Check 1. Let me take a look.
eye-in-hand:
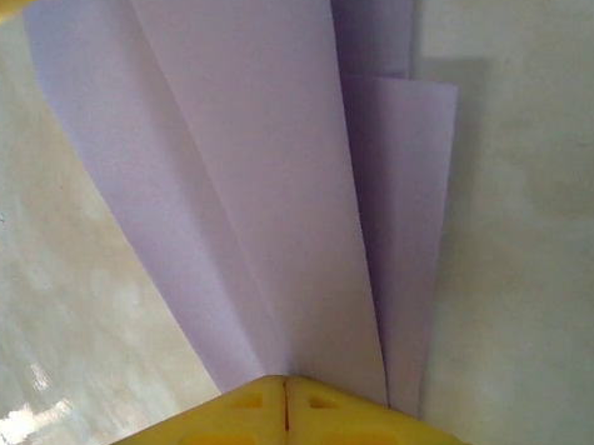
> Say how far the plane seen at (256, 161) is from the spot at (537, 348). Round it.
5 centimetres
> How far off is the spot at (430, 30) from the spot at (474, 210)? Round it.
2 centimetres
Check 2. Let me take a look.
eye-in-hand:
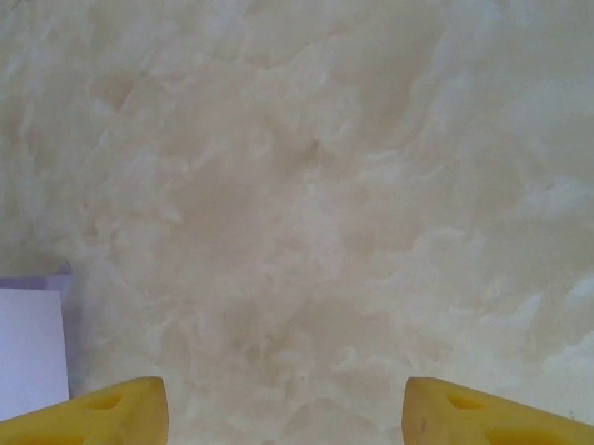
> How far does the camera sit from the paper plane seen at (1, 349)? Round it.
26 centimetres
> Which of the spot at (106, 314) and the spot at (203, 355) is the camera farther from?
the spot at (106, 314)
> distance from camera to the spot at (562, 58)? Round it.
16 centimetres
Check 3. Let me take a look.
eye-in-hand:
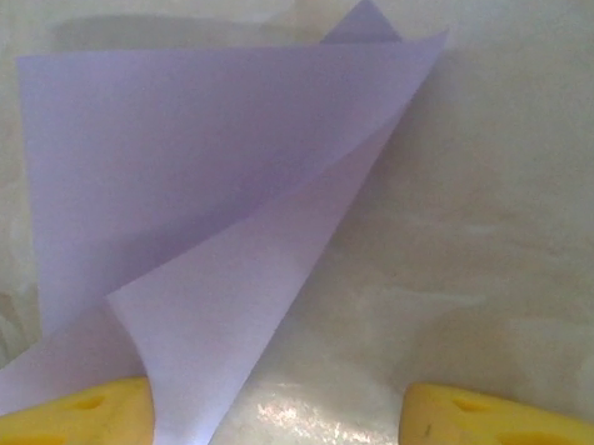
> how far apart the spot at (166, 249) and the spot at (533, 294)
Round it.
7 centimetres
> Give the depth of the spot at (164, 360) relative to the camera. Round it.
11 centimetres
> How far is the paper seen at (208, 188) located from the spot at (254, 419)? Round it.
5 centimetres
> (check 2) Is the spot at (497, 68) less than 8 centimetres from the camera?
no
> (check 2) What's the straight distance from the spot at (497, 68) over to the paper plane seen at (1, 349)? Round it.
28 centimetres
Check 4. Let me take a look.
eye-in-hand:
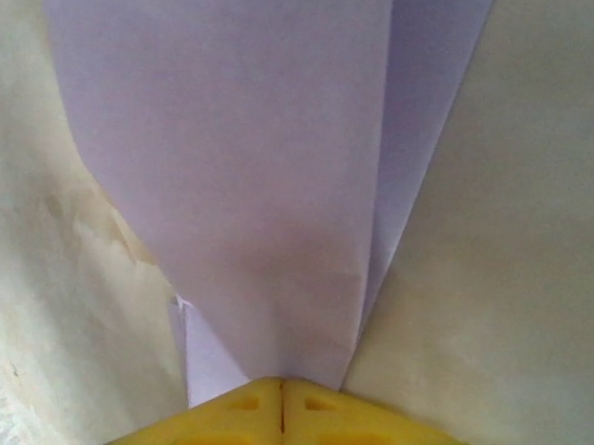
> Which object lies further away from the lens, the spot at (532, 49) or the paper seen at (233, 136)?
the paper seen at (233, 136)
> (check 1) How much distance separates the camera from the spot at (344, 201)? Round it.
7 centimetres
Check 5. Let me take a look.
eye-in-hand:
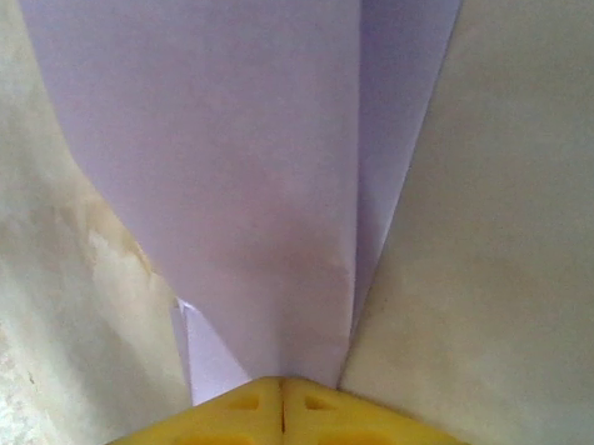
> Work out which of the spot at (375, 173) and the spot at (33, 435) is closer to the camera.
the spot at (375, 173)
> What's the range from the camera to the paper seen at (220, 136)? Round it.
8 centimetres
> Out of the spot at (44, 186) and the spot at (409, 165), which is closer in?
the spot at (409, 165)
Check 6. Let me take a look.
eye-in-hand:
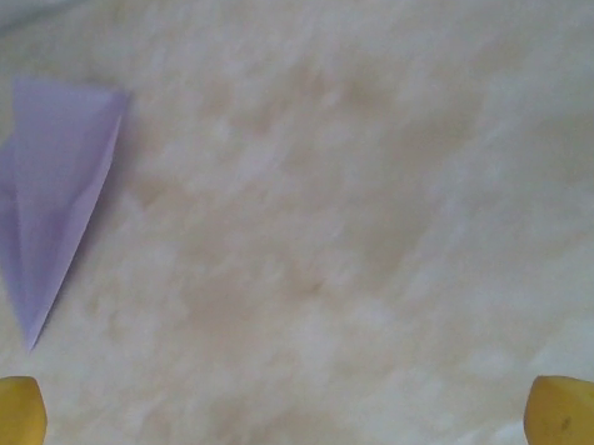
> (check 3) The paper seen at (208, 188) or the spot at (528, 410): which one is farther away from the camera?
the paper seen at (208, 188)
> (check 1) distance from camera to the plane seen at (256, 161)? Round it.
8 centimetres
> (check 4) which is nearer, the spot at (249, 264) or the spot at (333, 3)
the spot at (333, 3)
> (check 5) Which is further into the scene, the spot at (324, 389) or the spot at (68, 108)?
the spot at (68, 108)
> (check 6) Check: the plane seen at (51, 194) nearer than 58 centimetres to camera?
yes
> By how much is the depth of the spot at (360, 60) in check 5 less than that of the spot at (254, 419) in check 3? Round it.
4 centimetres
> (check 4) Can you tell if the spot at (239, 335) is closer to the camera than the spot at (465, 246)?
no
